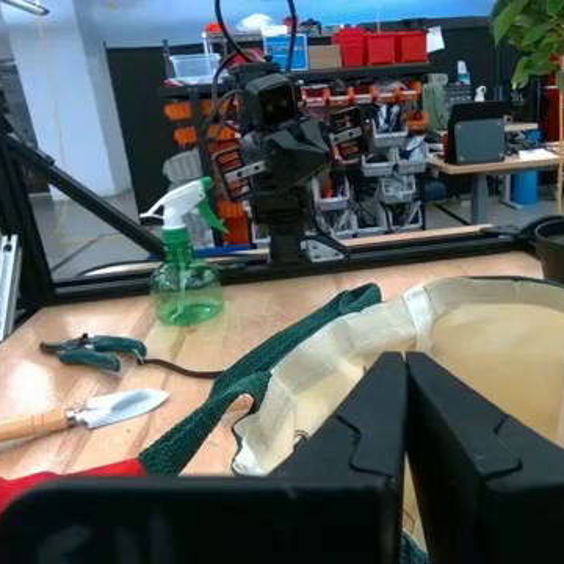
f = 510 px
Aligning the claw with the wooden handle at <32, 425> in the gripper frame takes 274 millimeters left and 198 millimeters down.
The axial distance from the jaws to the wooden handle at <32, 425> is 252 millimeters.
